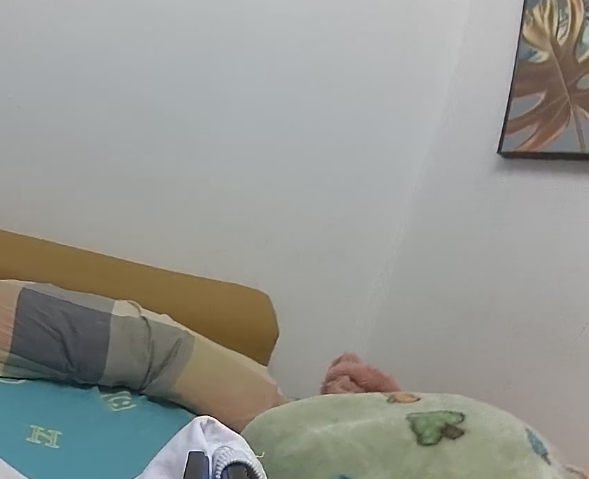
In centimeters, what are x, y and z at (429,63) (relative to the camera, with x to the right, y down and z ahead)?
(42.8, -55.7, 153.6)

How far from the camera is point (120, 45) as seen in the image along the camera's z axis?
1167 mm

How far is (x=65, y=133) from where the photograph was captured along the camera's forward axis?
112.7 centimetres

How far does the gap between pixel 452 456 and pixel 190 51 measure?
1.088m

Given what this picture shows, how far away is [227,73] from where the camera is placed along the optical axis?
4.211 ft

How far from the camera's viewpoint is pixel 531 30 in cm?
125.7

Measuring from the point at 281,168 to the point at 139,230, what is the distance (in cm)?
39.9

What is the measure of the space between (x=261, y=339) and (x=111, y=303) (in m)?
0.455

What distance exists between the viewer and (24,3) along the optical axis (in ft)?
3.473

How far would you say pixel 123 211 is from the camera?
1.197m

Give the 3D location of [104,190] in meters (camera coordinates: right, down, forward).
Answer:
(-0.438, -0.125, 1.173)

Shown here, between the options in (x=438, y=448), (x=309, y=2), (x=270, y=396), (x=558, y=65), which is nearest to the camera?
(x=438, y=448)

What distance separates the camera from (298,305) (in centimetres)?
140.9

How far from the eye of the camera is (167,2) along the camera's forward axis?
120.4cm

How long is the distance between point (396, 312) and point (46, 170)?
1.002 metres

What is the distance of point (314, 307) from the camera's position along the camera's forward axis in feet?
4.690

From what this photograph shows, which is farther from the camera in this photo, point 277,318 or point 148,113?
point 277,318

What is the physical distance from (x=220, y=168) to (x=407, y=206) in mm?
575

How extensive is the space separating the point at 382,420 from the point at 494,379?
0.591m

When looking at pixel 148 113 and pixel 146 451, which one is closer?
pixel 146 451

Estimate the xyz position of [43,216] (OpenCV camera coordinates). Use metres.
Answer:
(-0.573, -0.070, 1.114)

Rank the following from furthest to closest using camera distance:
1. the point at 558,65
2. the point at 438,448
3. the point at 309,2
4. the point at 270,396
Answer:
1. the point at 309,2
2. the point at 558,65
3. the point at 270,396
4. the point at 438,448
